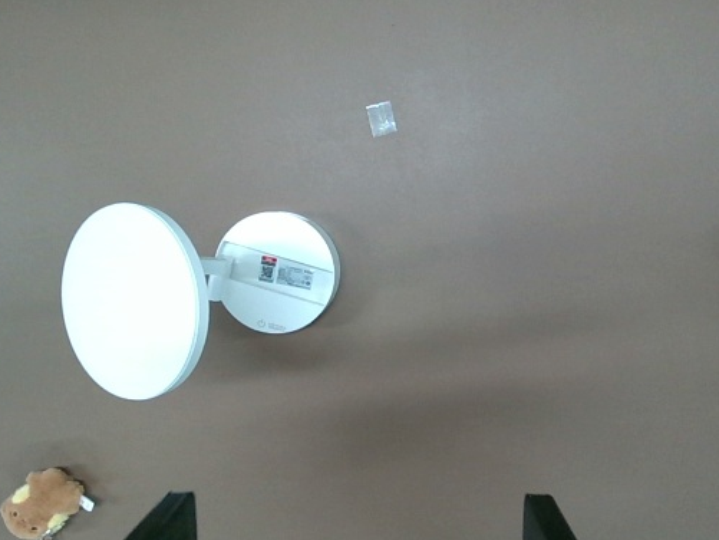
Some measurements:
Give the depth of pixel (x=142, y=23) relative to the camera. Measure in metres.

Around 0.562 metres

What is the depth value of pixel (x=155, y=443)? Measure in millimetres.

Around 605 millimetres

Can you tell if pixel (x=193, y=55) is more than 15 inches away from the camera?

Yes

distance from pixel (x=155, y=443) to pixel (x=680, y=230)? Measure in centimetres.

Around 58.6 centimetres

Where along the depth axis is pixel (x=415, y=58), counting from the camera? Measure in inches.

Around 21.1 inches

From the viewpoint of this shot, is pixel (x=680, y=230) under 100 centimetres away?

Yes

